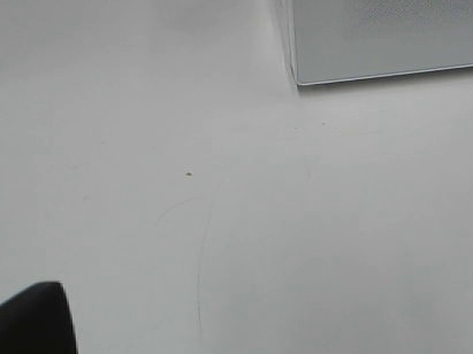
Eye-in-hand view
**fingertips to the microwave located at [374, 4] under 900 millimetres?**
Yes.

